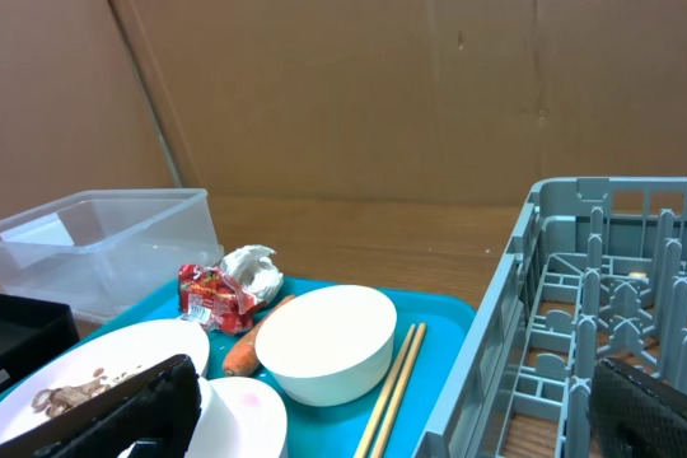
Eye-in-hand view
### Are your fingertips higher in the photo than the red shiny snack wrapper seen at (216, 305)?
No.

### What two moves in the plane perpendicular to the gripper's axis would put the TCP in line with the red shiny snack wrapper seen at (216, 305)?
Left: 7.8 inches, down: 7.8 inches.

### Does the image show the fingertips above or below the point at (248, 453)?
Above.

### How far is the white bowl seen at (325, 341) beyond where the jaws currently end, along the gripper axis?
7.9 inches.

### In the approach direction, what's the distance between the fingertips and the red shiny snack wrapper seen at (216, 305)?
12.0 inches.

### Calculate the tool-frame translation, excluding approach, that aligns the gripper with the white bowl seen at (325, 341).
Left: 2.3 inches, down: 6.2 inches.

